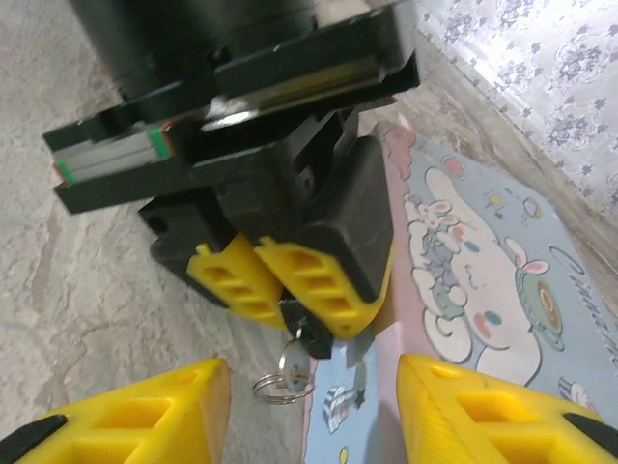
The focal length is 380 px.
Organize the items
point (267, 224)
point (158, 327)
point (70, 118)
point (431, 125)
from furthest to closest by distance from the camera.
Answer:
point (431, 125), point (70, 118), point (158, 327), point (267, 224)

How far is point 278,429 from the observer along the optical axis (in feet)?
0.516

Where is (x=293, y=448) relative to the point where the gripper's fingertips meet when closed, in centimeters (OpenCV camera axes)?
(-0.8, 5.4, 6.1)

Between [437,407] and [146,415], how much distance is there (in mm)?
55

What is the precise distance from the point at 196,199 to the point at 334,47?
51 mm

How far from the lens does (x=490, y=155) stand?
1.403 ft

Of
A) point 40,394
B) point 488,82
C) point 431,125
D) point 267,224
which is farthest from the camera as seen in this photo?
point 488,82

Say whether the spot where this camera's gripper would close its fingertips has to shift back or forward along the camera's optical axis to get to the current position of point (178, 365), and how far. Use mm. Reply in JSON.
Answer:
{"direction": "forward", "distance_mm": 61}

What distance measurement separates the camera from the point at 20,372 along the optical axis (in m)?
0.130

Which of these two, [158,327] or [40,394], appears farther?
[158,327]

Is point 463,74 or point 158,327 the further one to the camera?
point 463,74

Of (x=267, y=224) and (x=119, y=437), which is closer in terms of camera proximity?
(x=119, y=437)

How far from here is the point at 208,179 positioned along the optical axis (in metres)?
0.083

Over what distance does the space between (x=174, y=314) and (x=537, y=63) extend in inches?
22.03

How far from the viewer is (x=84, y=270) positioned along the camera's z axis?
0.525 ft

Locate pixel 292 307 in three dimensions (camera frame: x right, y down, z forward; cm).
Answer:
(-0.6, 2.4, 11.7)

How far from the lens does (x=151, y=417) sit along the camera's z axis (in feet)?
0.239

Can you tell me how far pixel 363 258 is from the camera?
0.305 feet

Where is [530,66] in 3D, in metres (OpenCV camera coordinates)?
(0.299, -0.224, 0.507)

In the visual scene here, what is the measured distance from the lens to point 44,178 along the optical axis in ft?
0.576

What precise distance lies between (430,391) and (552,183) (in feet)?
1.569

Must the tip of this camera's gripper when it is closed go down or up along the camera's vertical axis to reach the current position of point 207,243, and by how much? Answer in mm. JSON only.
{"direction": "up", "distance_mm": 33}

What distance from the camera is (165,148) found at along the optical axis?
0.081 m

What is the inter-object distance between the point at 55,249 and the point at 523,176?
0.452 m

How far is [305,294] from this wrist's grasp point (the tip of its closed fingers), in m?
0.022

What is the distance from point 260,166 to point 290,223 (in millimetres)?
15

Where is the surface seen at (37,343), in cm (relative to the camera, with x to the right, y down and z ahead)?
(-10.1, 4.1, 13.7)
